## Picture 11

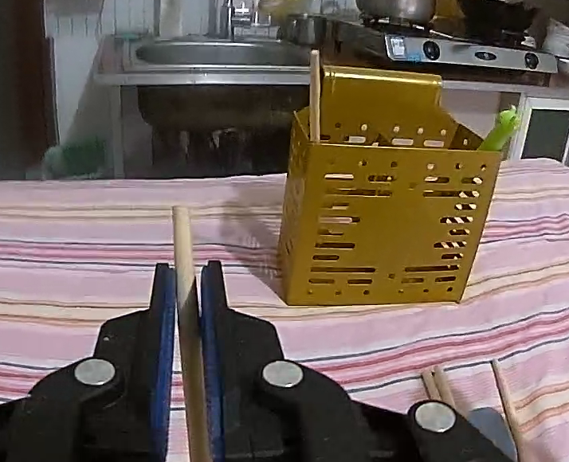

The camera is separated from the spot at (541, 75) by 1.44 m.
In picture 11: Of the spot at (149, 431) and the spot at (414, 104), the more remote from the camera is the spot at (414, 104).
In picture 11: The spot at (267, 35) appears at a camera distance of 1.47 m.
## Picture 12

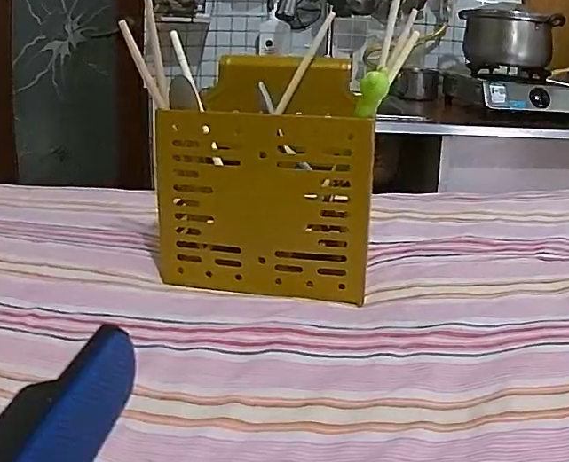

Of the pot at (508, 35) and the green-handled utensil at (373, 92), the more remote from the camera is the pot.
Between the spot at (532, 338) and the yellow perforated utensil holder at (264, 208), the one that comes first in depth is the spot at (532, 338).
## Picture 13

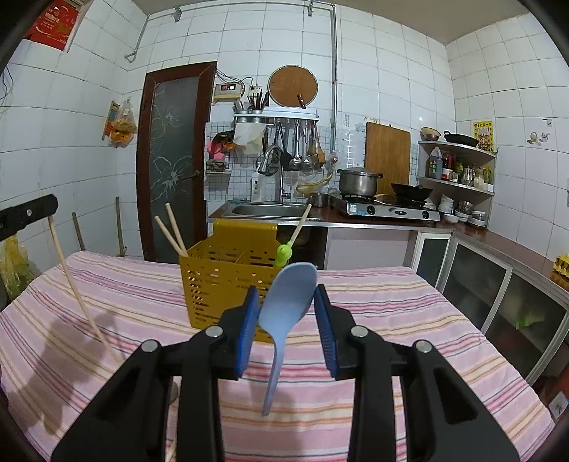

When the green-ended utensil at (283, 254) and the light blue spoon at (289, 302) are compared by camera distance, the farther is the green-ended utensil.
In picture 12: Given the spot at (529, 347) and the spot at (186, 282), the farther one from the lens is the spot at (186, 282).
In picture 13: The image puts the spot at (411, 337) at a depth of 0.29 m.
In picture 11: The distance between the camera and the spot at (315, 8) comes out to 1.54 m.
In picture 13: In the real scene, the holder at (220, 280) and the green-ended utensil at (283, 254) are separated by 0.10 m, point to point.
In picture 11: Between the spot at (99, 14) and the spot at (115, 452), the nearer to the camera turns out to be the spot at (115, 452).
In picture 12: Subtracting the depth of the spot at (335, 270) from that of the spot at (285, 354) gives -0.07 m.
